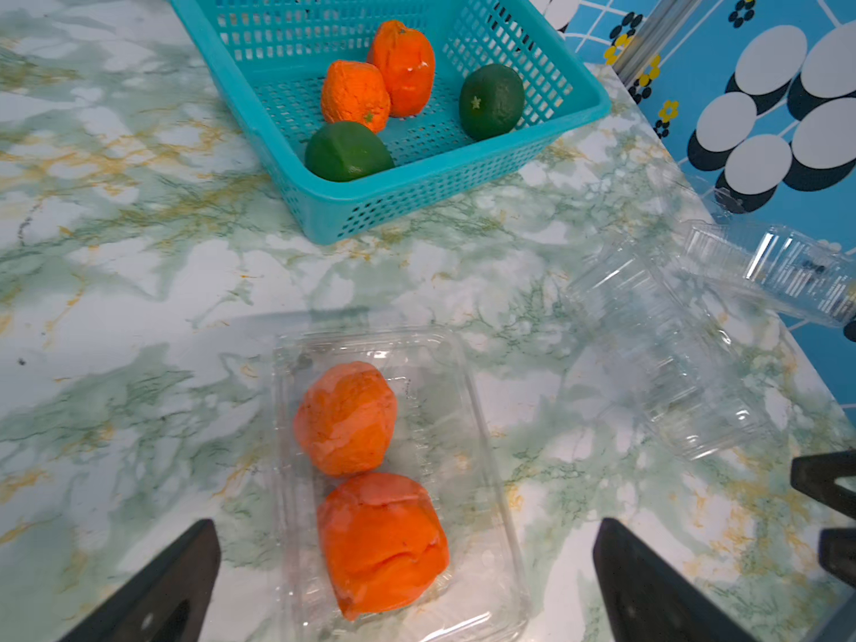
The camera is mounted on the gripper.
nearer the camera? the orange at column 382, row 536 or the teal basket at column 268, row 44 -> The orange.
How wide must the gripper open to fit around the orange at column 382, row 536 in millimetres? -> 65 mm.
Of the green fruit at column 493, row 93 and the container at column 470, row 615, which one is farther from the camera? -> The green fruit.
